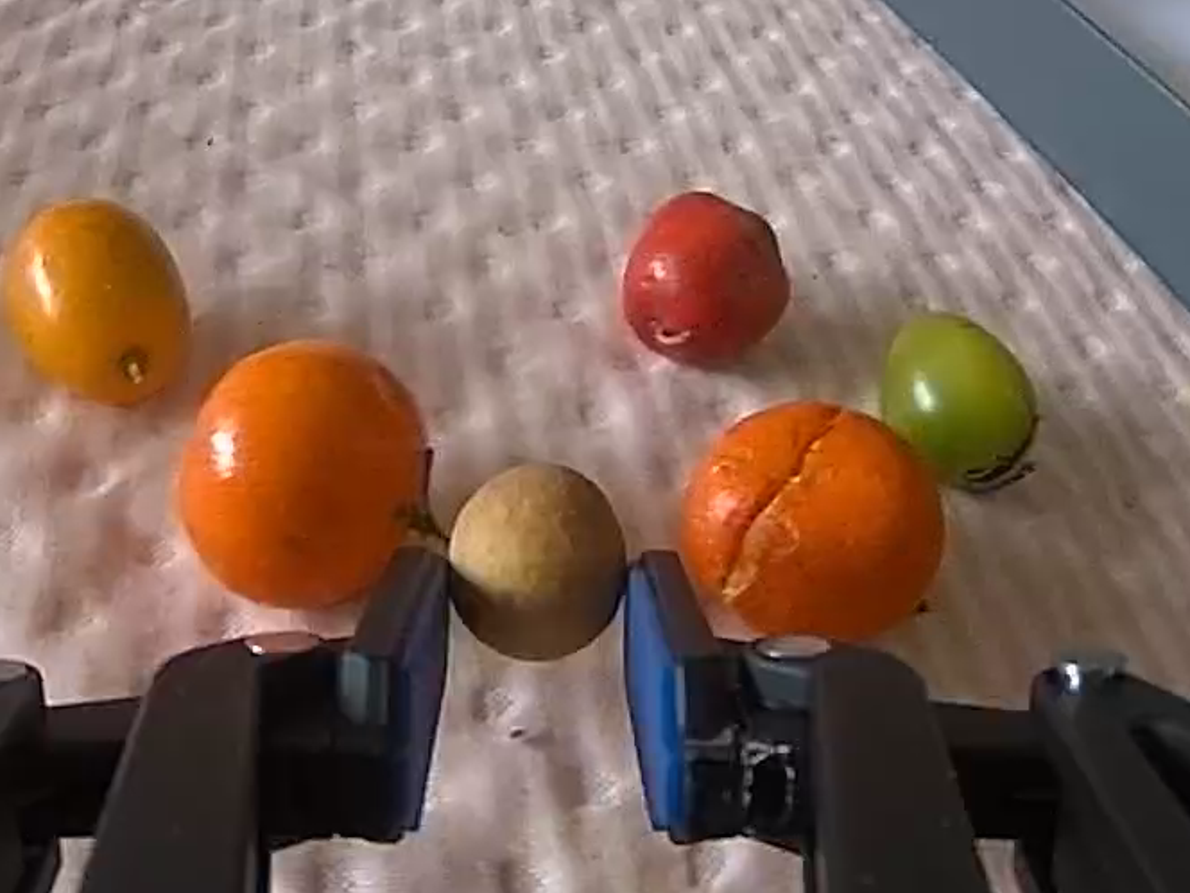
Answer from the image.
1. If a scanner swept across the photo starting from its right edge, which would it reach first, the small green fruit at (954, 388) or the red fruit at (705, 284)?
the small green fruit
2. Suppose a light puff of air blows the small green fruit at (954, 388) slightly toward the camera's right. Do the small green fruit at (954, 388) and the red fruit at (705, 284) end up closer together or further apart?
further apart
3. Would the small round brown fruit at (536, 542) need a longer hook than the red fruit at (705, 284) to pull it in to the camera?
no
